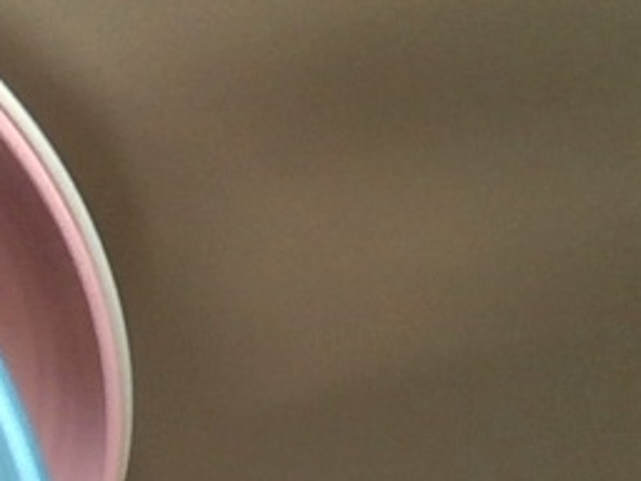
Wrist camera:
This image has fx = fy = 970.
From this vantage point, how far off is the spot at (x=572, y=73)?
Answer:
About 20.8 centimetres.
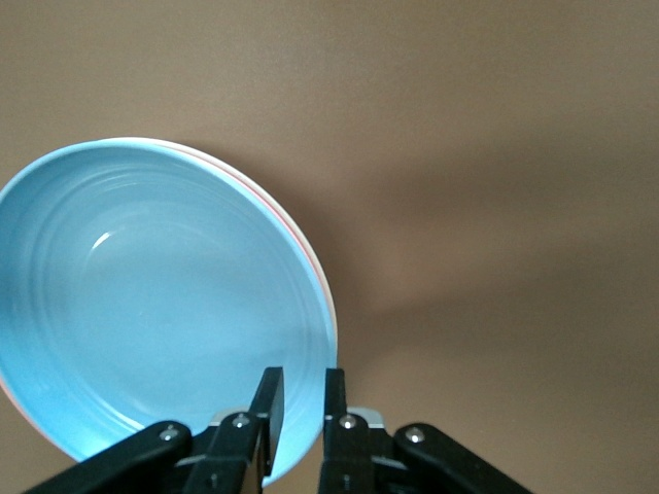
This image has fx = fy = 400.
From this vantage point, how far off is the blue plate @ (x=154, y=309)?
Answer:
About 18.9 centimetres.
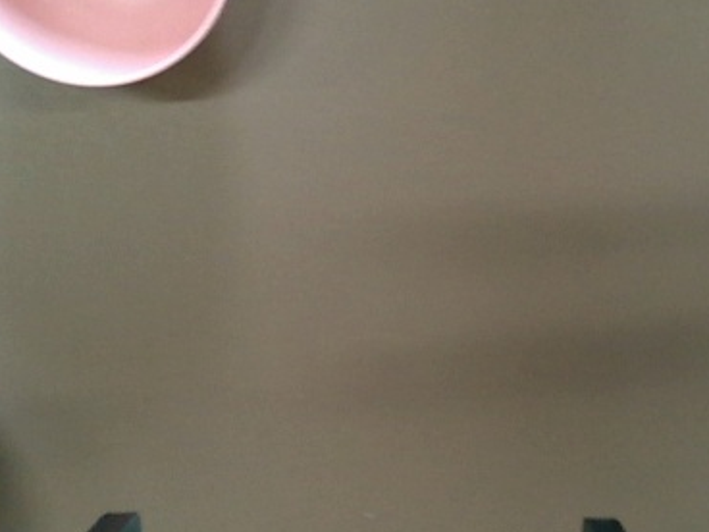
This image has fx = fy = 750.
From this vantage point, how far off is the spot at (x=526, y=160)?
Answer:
About 41.2 centimetres.
